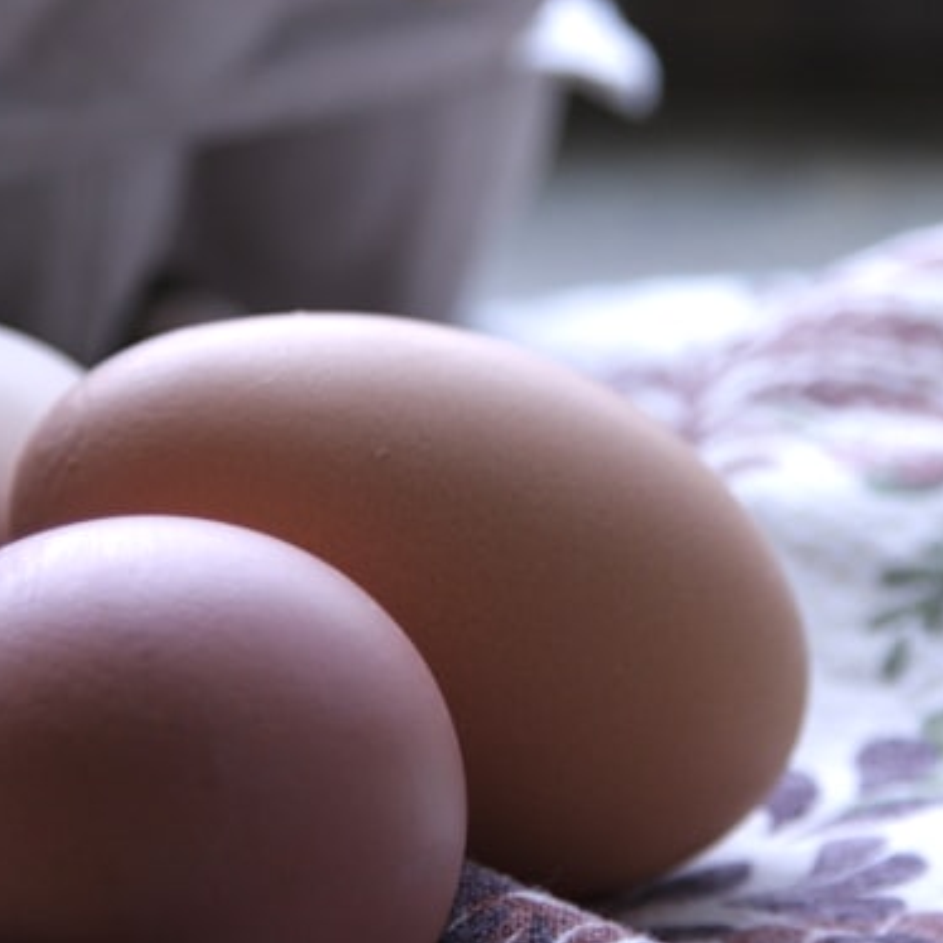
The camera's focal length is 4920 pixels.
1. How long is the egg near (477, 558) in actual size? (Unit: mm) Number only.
58
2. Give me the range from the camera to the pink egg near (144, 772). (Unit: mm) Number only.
329
